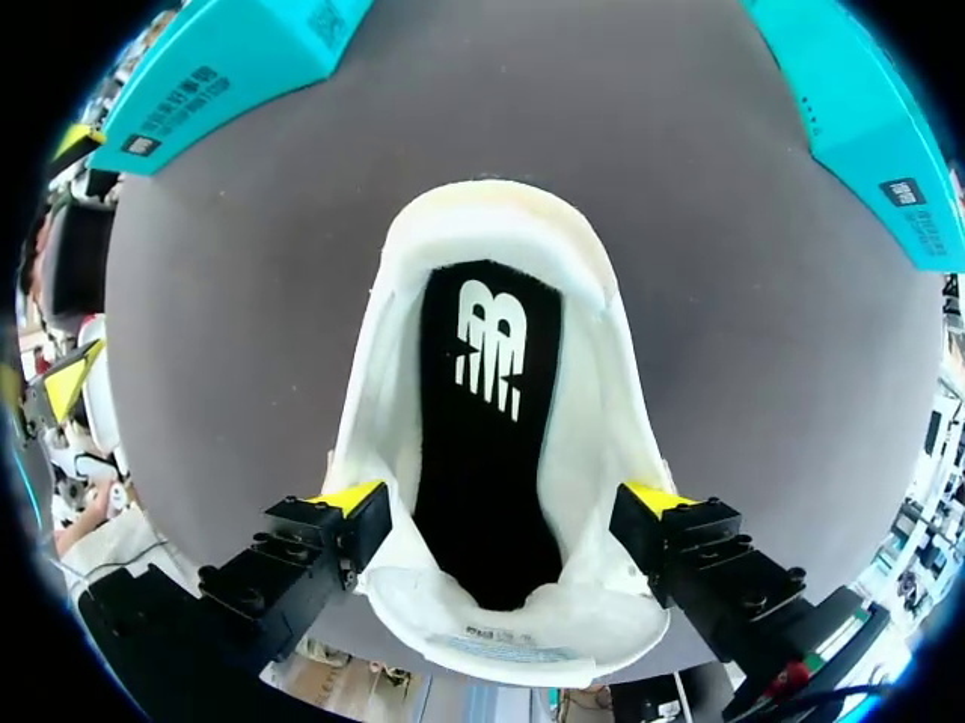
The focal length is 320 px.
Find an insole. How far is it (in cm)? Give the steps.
Location: (490, 369)
Opposite edges: (424, 434), (544, 435)
Size in pixels = sqrt((544 - 424)^2 + (435 - 434)^2) = 120 px
Real size: about 5.6 cm
Distance = focal length * real size / size in pixels = 320 * 5.6 / 120 = 14.9 cm
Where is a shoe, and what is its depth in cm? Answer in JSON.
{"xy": [493, 410], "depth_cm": 14.3}
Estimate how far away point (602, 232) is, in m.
0.158
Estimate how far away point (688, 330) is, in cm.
16.6
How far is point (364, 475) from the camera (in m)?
0.102
